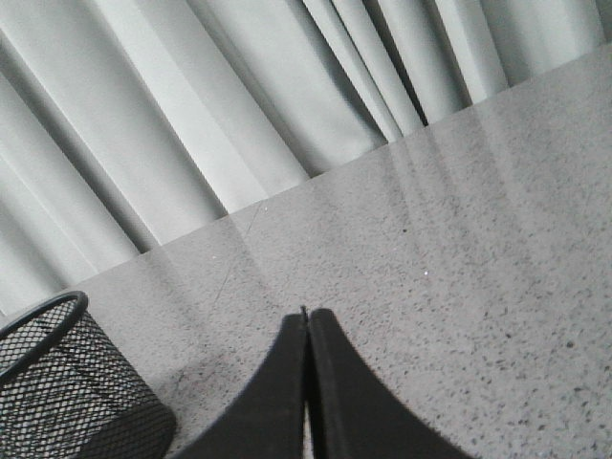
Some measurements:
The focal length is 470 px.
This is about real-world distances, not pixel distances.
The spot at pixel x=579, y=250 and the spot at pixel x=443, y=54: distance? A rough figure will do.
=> 39 centimetres.
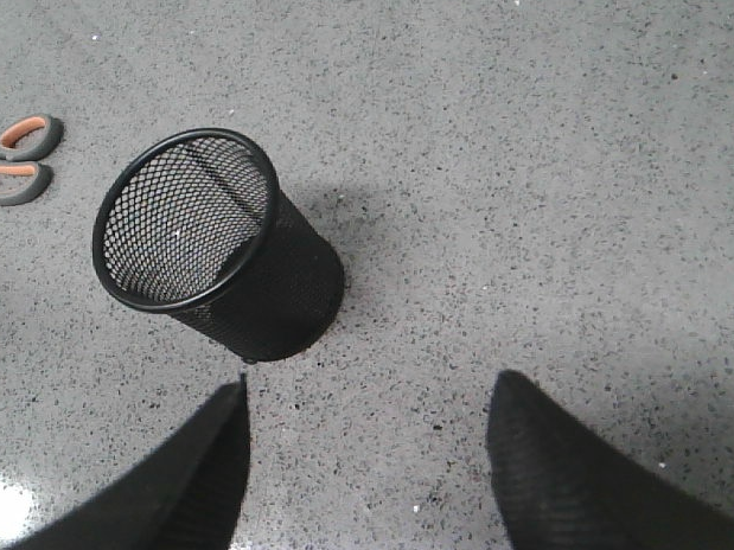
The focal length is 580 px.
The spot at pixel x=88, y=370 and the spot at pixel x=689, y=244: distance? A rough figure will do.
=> 34 centimetres.
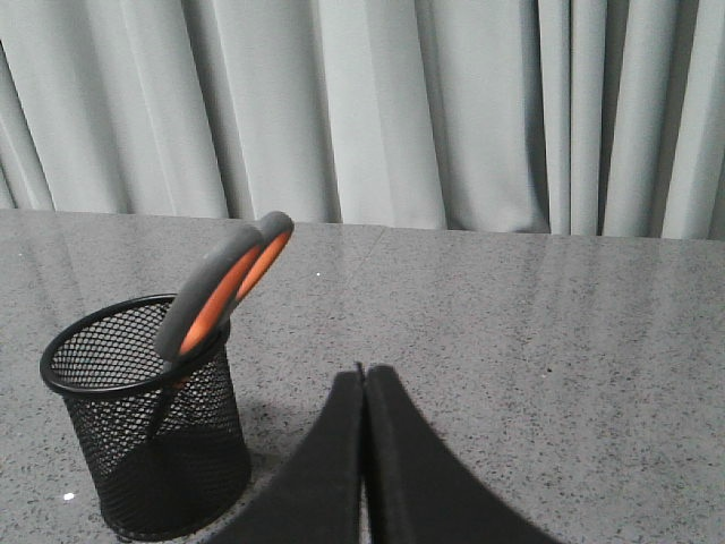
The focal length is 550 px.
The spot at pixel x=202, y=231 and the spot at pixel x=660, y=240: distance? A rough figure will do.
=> 51 centimetres.
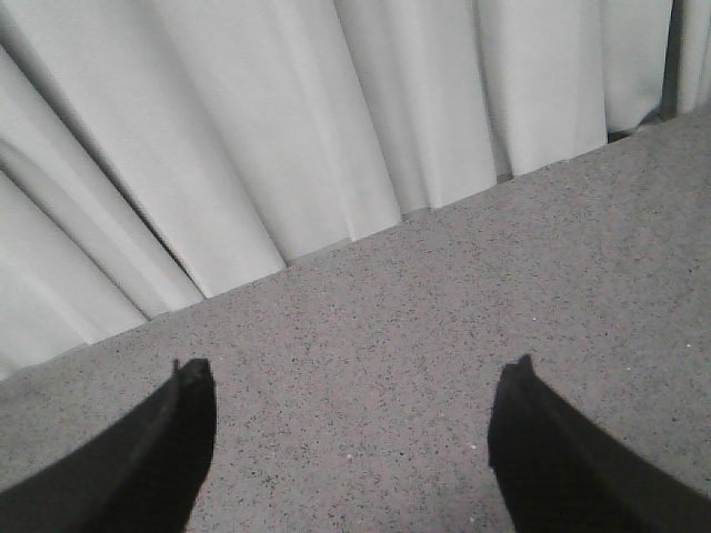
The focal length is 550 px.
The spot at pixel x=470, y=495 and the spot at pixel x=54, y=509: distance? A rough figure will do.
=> 45 centimetres.
